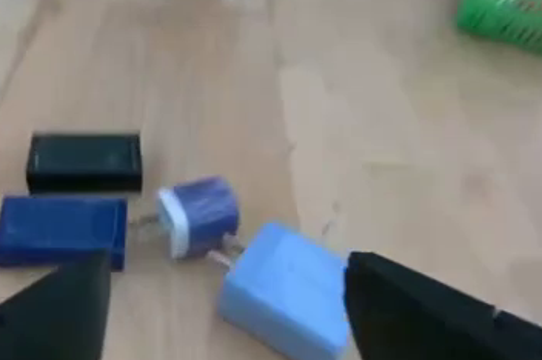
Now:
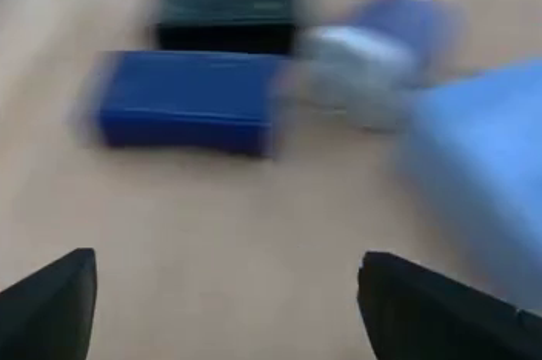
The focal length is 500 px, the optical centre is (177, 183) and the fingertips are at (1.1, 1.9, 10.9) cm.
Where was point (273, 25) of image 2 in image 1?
[117, 176]
